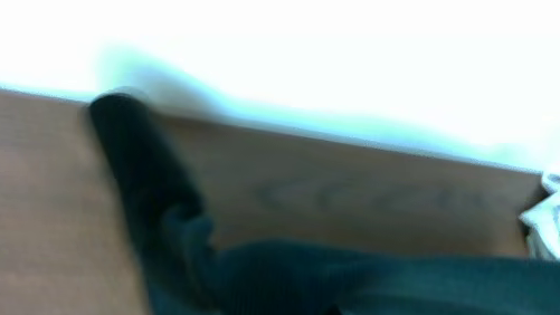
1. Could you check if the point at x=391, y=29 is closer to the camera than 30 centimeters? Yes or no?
no
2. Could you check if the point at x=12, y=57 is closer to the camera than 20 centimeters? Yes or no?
no
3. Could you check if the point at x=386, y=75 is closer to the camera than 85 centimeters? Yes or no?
yes
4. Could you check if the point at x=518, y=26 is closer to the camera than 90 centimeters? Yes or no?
yes
